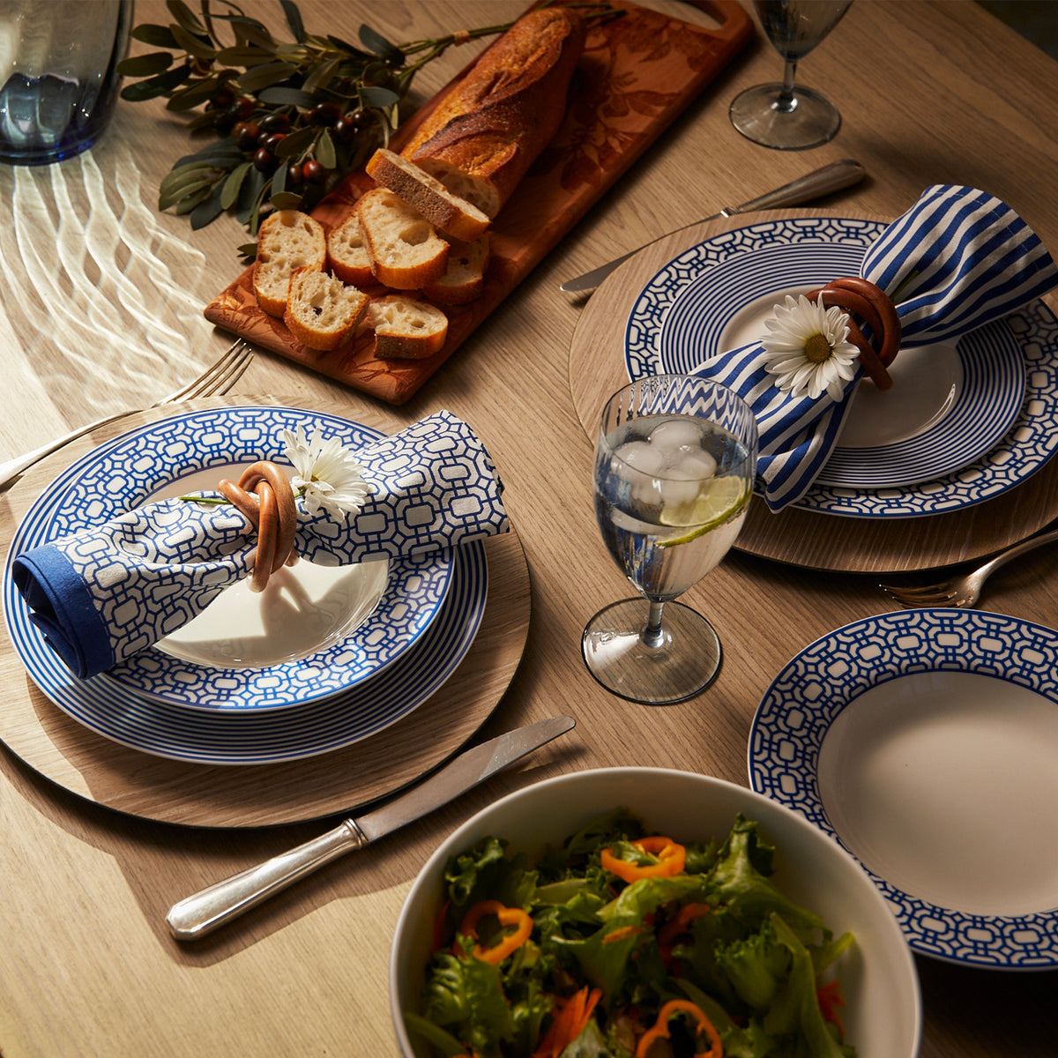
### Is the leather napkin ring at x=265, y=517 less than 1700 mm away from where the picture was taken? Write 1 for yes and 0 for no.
1

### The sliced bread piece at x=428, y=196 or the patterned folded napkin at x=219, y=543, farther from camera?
sliced bread piece

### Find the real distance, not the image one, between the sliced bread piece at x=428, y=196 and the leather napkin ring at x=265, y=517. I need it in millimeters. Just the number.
348

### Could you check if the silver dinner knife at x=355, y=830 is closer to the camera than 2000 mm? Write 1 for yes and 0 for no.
1

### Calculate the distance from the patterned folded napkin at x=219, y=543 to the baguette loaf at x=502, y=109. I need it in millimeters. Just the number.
465

